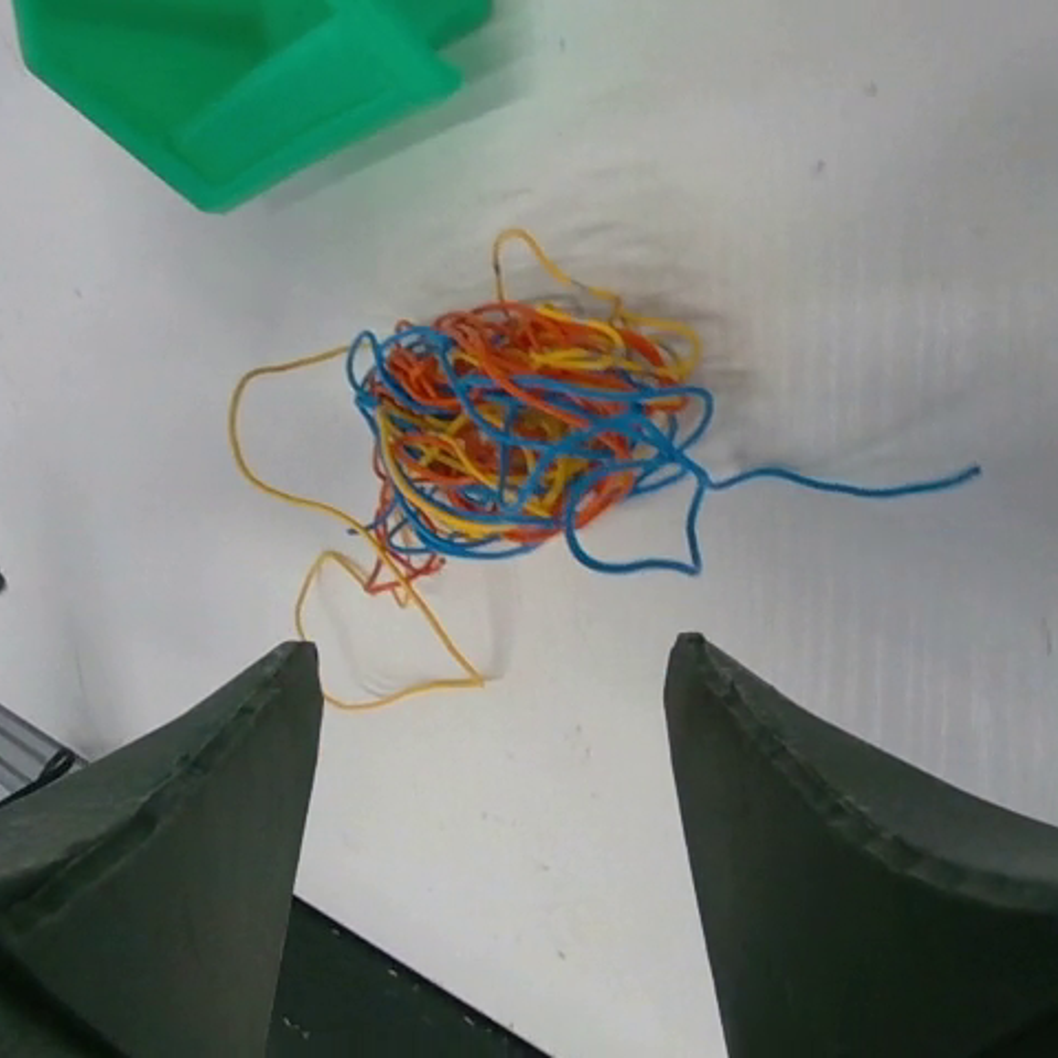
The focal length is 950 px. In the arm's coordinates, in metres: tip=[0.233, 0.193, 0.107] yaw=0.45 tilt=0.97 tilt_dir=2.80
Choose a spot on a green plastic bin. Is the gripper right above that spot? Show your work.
Green plastic bin: pixel (179, 78)
Spot straight below the gripper: (795, 530)
Offset right in the picture ≈ -0.195 m
Offset up in the picture ≈ 0.118 m
Picture right, in the arm's axes = (cos(yaw), sin(yaw)) = (cos(0.45), sin(0.45)) = (0.900, 0.435)
Picture up, in the arm's axes = (-sin(yaw), cos(yaw)) = (-0.435, 0.900)
Move = offset right · picture right + offset up · picture up = -0.195 · (0.900, 0.435) + 0.118 · (-0.435, 0.900) = (-0.227, 0.021) m
New position = tip + move = (0.233, 0.193) + (-0.227, 0.021) = (0.006, 0.214) m
Length of the move = √((-0.227)² + 0.021²) = 0.228 m
Lined up (within 0.02 m)? 0.228 ≥ 0.02, so no
